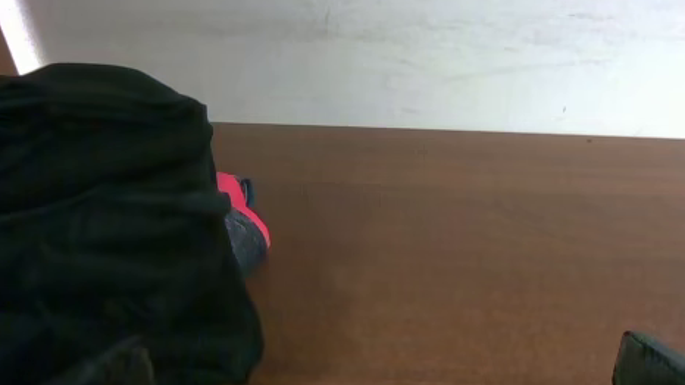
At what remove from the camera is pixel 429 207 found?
453mm

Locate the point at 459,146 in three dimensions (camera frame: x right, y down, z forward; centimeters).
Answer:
(14.3, -5.6, 57.0)

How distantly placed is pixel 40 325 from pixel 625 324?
338 mm

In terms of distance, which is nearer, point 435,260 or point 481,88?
point 435,260

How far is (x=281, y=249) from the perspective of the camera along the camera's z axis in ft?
1.35

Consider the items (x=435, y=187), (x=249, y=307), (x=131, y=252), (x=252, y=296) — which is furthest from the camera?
(x=435, y=187)

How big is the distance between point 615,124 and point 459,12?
0.24 m

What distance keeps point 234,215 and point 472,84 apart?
14.02 inches

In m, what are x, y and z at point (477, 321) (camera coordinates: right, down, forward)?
(0.094, 0.089, 0.324)

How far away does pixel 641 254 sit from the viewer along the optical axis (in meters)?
0.37

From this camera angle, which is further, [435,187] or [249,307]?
[435,187]

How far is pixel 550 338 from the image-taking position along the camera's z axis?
305 mm

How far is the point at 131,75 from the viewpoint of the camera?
0.27 meters

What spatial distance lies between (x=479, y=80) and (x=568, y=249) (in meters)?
0.27

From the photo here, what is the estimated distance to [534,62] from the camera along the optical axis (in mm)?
551

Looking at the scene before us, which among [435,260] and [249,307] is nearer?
[249,307]

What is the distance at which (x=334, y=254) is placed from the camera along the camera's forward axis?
40.0 cm

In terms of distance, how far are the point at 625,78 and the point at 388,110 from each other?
0.29m

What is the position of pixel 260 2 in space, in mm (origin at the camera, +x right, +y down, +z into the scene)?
(-96, -227, 579)

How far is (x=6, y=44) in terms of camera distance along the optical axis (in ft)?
2.09

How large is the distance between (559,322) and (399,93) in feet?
1.20

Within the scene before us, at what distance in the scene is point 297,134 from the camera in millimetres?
624

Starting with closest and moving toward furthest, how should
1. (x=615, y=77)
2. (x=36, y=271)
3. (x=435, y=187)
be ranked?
(x=36, y=271)
(x=435, y=187)
(x=615, y=77)
